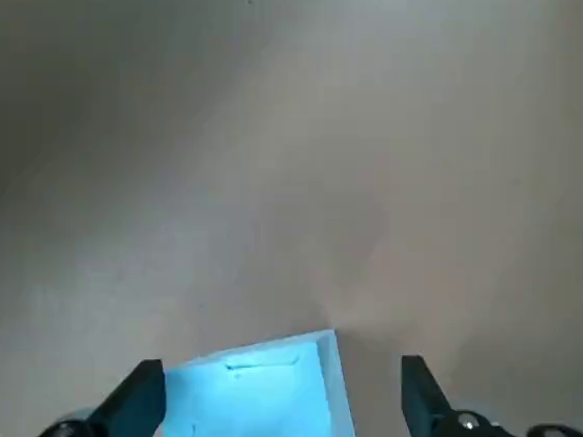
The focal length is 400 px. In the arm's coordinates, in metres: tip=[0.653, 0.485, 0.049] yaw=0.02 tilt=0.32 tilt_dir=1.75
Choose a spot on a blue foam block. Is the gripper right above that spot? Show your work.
Blue foam block: pixel (264, 404)
Where the gripper would land: (286, 360)
Error right in the picture ≈ -0.007 m
Error up in the picture ≈ -0.014 m
Picture right, in the arm's axes = (cos(yaw), sin(yaw)) = (cos(0.02), sin(0.02)) = (1.000, 0.020)
Picture up, in the arm's axes = (-sin(yaw), cos(yaw)) = (-0.020, 1.000)
Move = error right × picture right + error up × picture up = -0.007 × (1.000, 0.020) + (-0.014) × (-0.020, 1.000) = (-0.007, -0.014) m
New position = tip + move = (0.653, 0.485) + (-0.007, -0.014) = (0.646, 0.471) m
Distance to move = √((-0.007)² + (-0.014)²) = 0.016 m
Lined up (within 0.02 m)? 0.016 < 0.02, so yes
